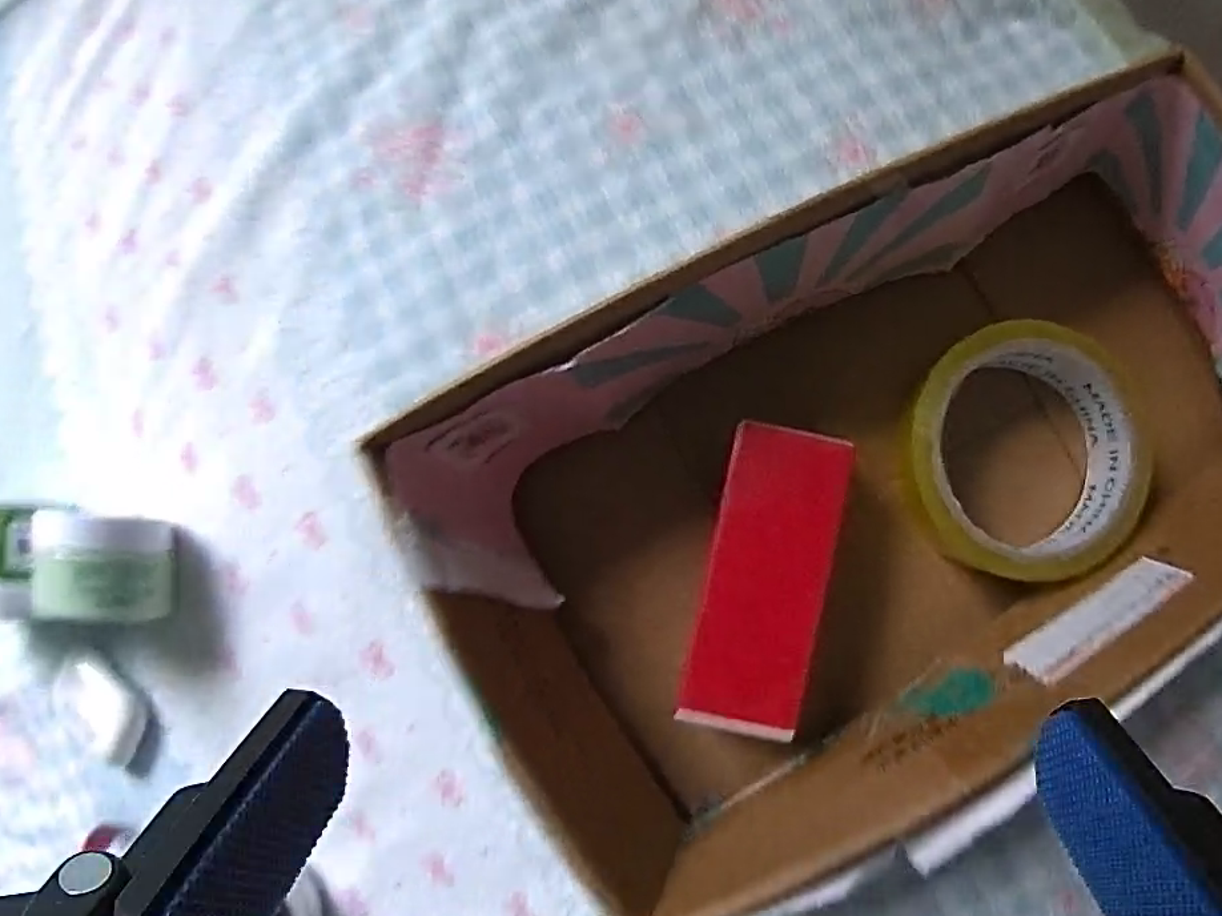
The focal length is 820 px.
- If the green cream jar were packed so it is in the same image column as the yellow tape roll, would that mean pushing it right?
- Yes
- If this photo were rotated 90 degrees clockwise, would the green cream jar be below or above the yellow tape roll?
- Above
